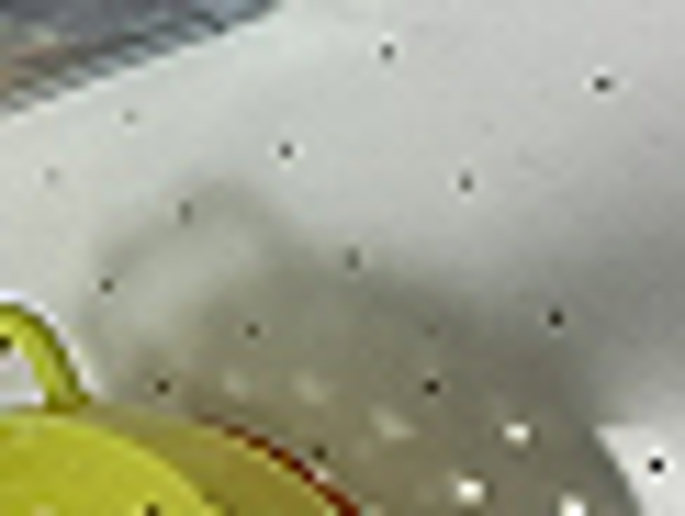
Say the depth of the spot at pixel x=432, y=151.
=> about 16.0 centimeters
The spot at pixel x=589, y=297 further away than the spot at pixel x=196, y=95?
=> no
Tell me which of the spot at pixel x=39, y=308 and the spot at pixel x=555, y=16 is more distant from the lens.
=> the spot at pixel x=39, y=308
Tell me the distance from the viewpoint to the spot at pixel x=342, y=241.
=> about 16.9 centimeters
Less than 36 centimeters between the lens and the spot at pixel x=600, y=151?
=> yes
